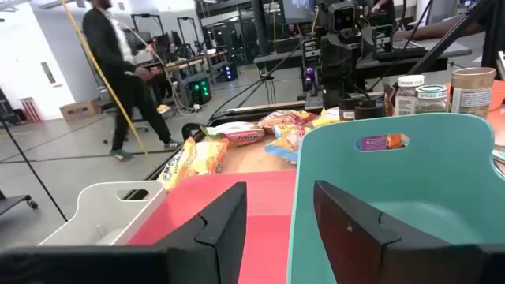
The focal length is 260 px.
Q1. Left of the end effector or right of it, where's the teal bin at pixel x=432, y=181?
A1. right

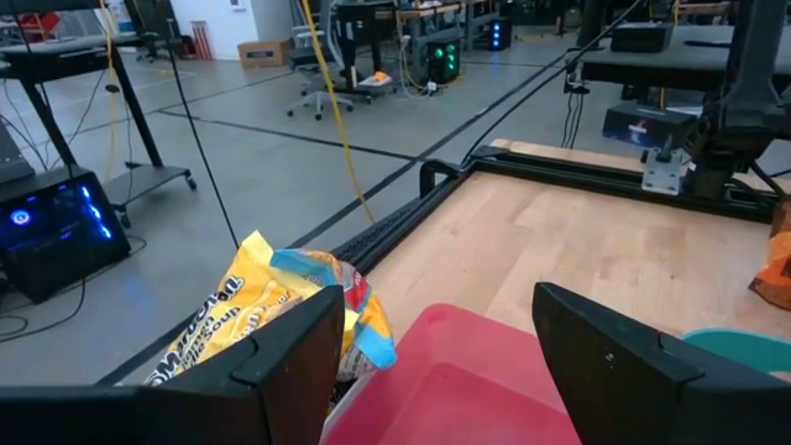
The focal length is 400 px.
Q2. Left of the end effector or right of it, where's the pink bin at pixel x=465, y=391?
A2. right

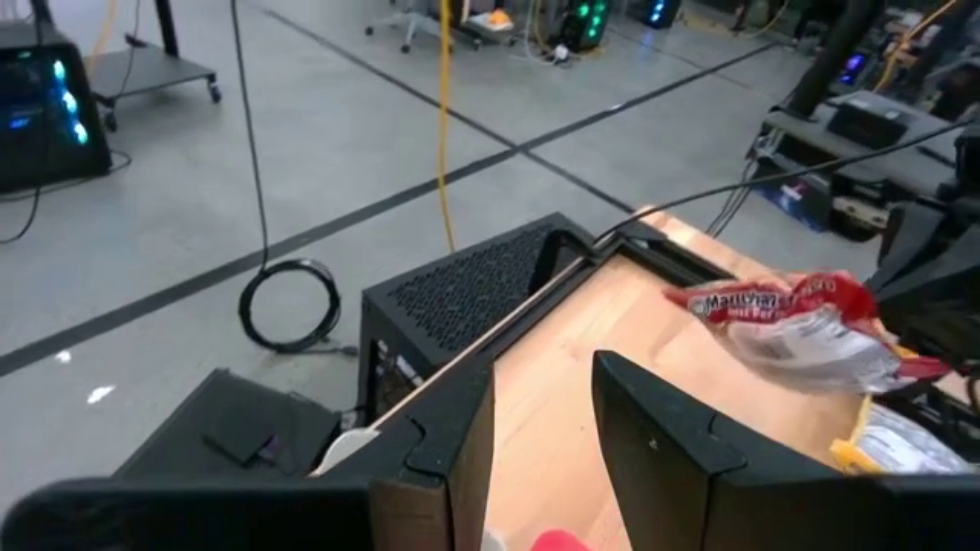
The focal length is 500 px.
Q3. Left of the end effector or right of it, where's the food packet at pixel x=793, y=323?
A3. right

